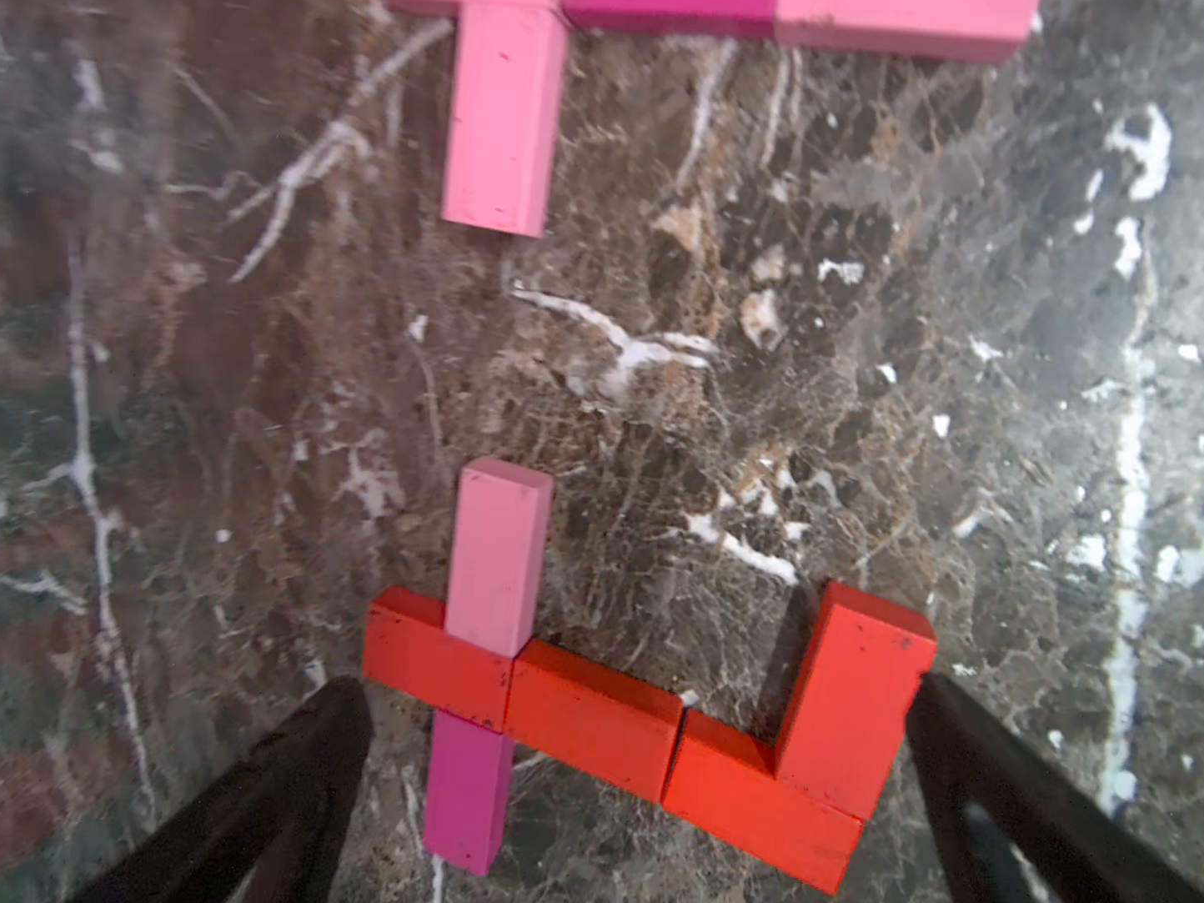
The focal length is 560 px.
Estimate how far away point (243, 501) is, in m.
0.24
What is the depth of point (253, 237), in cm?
22.0
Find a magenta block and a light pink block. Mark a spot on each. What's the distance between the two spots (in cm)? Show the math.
Magenta block: at (465, 796), depth ~ 21.4 cm
Light pink block: at (499, 563), depth ~ 19.4 cm
Gap across the image ~ 9.1 cm
Depth gap = 21.4 - 19.4 = 2.0 cm
Straight-line distance = sqrt(gap across the image**2 + depth gap**2) = sqrt(9.1**2 + 2.0**2) = 9.3 cm
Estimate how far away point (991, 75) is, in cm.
14.8
